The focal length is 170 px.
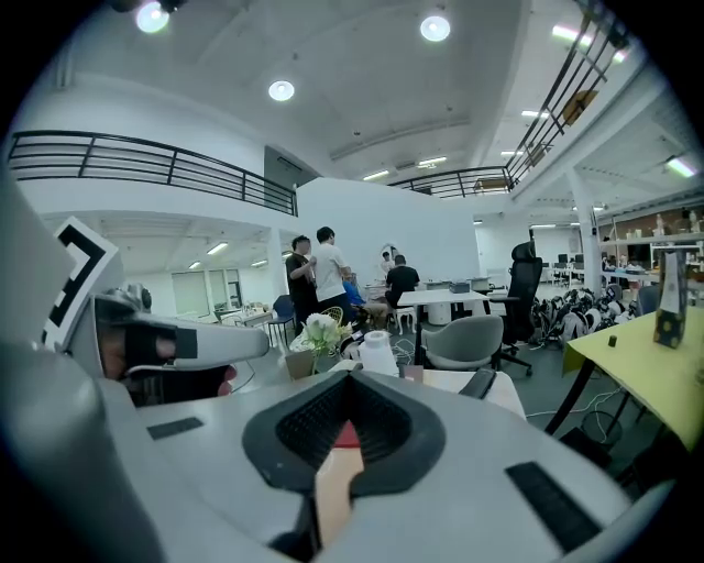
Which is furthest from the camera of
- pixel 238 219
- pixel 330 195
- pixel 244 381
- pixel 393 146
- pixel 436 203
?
pixel 393 146

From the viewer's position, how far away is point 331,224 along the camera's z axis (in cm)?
340.8

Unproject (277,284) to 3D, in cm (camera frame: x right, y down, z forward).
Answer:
(-148.1, -3.4, 312.1)

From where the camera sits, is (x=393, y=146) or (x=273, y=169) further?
(x=393, y=146)

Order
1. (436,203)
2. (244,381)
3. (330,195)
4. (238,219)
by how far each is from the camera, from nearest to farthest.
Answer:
(244,381)
(238,219)
(436,203)
(330,195)

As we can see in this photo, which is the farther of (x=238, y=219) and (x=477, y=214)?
(x=477, y=214)

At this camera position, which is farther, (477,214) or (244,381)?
(477,214)

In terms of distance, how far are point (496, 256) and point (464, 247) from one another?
2.006 metres

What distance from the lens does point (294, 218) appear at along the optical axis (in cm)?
353.9

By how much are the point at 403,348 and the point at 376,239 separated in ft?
6.878

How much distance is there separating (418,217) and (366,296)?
182.9 cm

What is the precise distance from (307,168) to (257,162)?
171.6 centimetres

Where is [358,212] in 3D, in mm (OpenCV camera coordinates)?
(111, -1505, 3240)

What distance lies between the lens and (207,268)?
372.8 centimetres

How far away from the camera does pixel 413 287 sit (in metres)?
2.442

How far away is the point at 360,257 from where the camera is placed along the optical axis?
10.770 ft

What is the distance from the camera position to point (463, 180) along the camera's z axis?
12.240 feet

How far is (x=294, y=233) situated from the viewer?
3.550 meters

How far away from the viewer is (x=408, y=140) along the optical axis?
399.5cm

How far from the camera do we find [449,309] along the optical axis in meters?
2.432

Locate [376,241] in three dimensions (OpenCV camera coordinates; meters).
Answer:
(0.473, -0.877, 3.177)

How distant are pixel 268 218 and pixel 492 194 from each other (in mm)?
5615

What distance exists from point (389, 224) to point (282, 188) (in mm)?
2615
